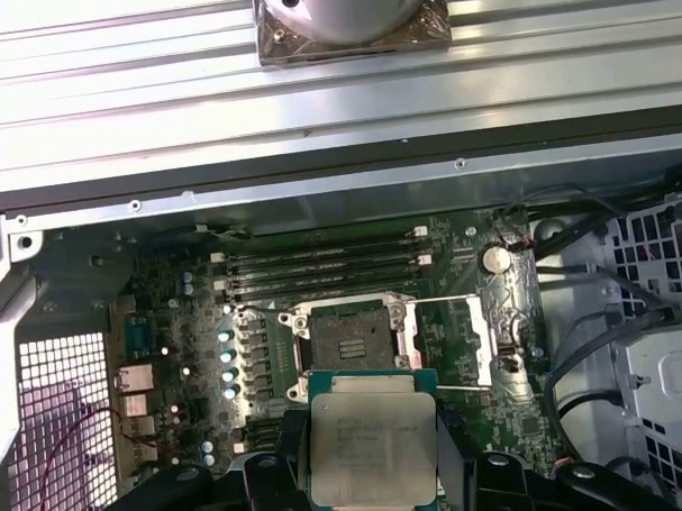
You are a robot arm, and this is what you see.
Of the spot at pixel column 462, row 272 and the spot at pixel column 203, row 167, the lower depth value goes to the spot at pixel column 203, row 167.
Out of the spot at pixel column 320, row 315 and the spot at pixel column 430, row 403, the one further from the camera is the spot at pixel column 320, row 315.
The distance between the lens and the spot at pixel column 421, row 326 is 0.327 m.
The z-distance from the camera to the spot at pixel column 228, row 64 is 0.362 m.
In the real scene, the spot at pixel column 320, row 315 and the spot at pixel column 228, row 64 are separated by 0.216 m, point to point.
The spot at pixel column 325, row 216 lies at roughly 0.304 m from the camera.
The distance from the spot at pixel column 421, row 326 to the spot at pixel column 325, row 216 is 0.108 m.
